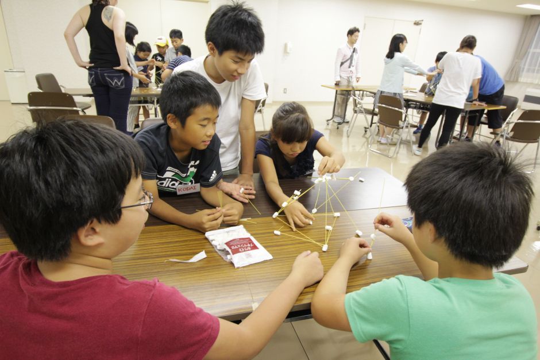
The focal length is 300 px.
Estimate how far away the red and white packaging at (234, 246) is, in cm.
114.7
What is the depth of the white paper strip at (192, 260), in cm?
107.9
